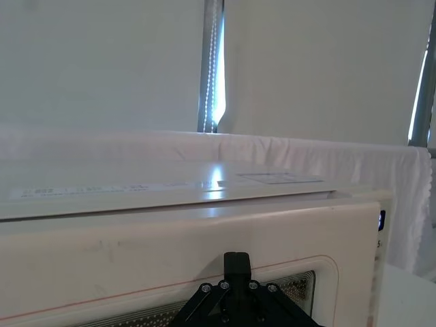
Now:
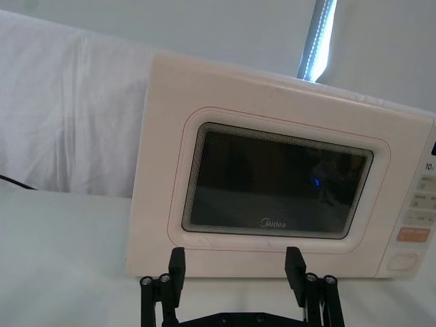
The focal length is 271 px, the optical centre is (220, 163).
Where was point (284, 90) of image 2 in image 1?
[135, 234]
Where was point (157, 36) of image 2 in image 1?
[7, 98]
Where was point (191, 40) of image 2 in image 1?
[58, 98]
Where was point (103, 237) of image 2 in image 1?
out of view
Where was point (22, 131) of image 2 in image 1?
out of view
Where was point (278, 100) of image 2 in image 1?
[128, 252]
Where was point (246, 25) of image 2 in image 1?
[128, 74]
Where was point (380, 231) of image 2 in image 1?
out of view
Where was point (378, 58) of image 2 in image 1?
[274, 93]
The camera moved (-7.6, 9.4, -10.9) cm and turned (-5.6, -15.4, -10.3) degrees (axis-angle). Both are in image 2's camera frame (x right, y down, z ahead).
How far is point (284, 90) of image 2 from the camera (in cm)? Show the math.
In image 1: (135, 234)
Lens distortion: small
Without the rotation = (135, 234) rotated by (5.6, 15.4, 10.3) degrees = (203, 195)
Parallax in y = 195 − 90 = 105 px
Pixels from centre = 195 − 163 = 32 px
Depth = (focal length × move down − pixels from centre × move ahead) ÷ parallax = (271 × 9.4 − 32 × (-10.9)) ÷ 105 = (2547.4 − (-348.8)) ÷ 105 = 2896.2 ÷ 105 = 27.6 cm
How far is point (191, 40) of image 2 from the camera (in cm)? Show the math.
In image 1: (58, 98)
Lens distortion: small
Without the rotation = (58, 98) rotated by (5.6, 15.4, 10.3) degrees = (156, 58)
Parallax in x = 156 − 191 = -35 px
Pixels from centre = 156 − 220 = -64 px
Depth = (focal length × move right − pixels from centre × move ahead) ÷ parallax = (271 × (-7.6) − (-64) × (-10.9)) ÷ (-35) = (-2059.6 − 697.6) ÷ (-35) = -2757.2 ÷ (-35) = 78.8 cm
